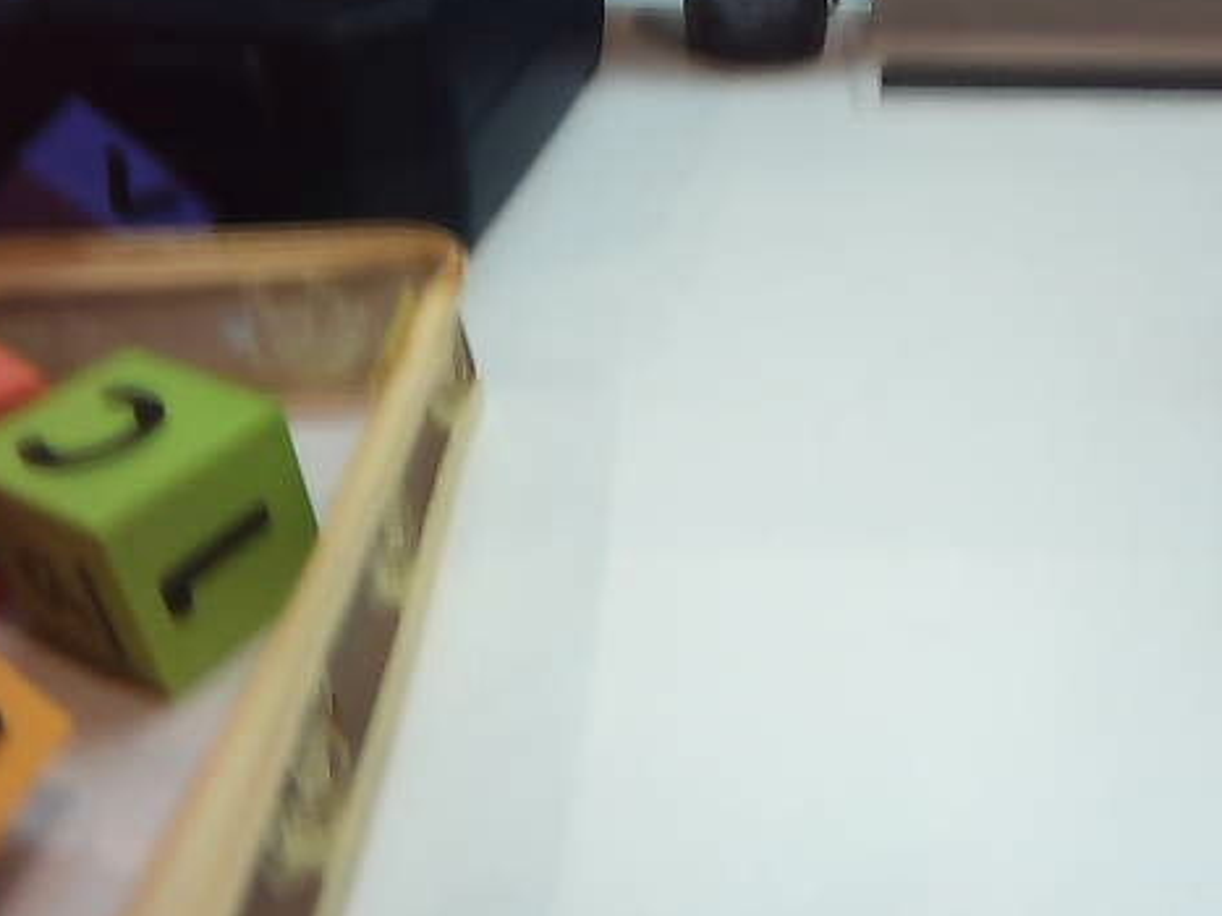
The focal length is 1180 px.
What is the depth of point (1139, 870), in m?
0.242
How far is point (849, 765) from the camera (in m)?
0.262
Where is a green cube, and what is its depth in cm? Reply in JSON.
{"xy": [139, 506], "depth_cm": 24.6}
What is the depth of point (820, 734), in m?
0.269
